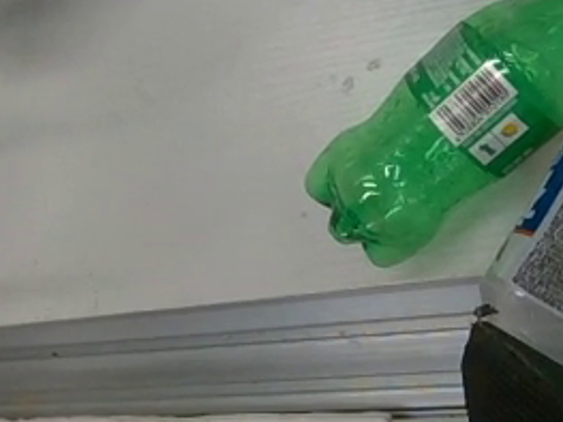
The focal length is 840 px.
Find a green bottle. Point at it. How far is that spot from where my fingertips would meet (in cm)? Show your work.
Where the fingertips would meet: at (211, 331), depth ≈ 14.9 cm
Green bottle: at (506, 80), depth ≈ 31.7 cm
Forward = object depth - fingertip depth = 31.7 - 14.9 = 16.8 cm
Right of the fingertips ≈ 10.5 cm
Down from the fingertips ≈ -7.6 cm
Total distance = sqrt(forward^2 + right^2 + down^2) = sqrt(16.8^2 + 10.5^2 + (-7.6)^2) = 21.2 cm
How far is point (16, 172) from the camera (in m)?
0.487
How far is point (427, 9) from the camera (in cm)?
38.2
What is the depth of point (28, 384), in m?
0.524
